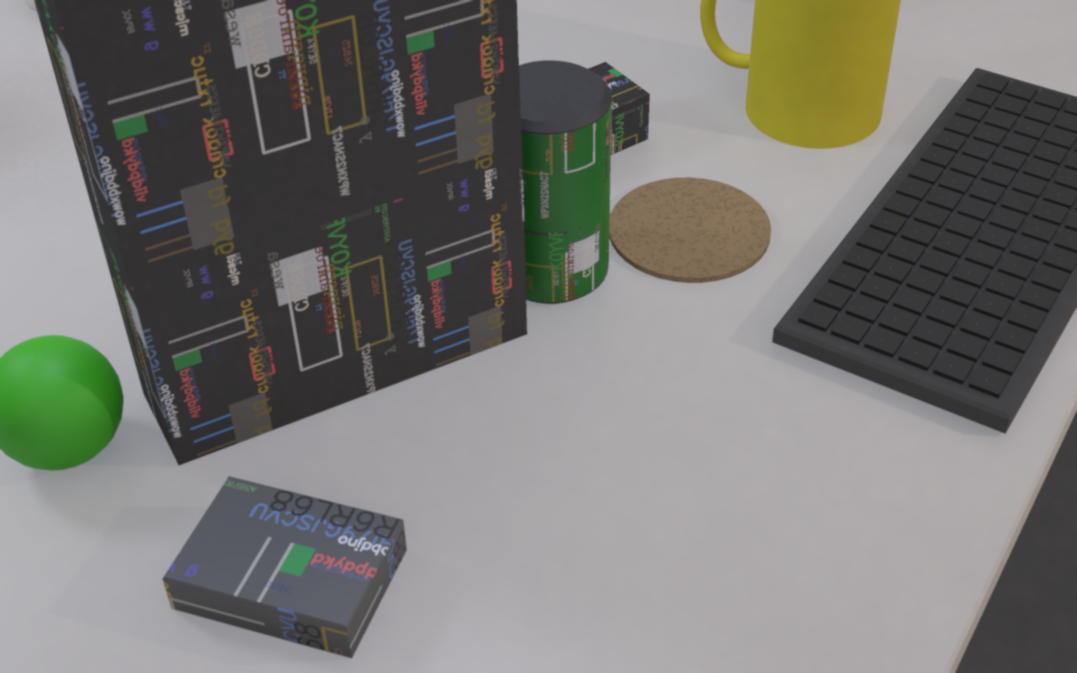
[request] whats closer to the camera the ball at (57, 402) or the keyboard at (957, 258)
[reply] ball
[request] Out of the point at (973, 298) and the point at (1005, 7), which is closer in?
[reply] point at (973, 298)
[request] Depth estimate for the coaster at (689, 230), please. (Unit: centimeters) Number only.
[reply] 86.8
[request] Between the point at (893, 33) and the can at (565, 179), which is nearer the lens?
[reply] can at (565, 179)
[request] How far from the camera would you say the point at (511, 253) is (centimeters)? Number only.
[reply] 76.5
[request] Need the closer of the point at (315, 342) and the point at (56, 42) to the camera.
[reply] point at (56, 42)
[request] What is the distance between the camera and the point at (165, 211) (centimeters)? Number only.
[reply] 64.6
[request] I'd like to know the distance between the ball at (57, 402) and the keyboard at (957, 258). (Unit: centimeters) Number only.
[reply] 48.3
